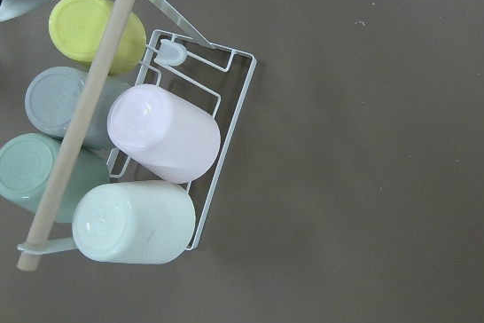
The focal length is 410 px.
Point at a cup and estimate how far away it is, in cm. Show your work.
Position in the image: (133, 222)
Opposite edges: (73, 222), (194, 222)
Apparent size = 194 - 73 = 121 px
Actual size ≈ 10.0 cm
Depth = focal length × actual size / apparent size = 410 × 10.0 / 121 = 33.9 cm
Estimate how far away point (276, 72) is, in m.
0.478
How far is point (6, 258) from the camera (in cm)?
49.4
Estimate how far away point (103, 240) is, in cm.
30.6
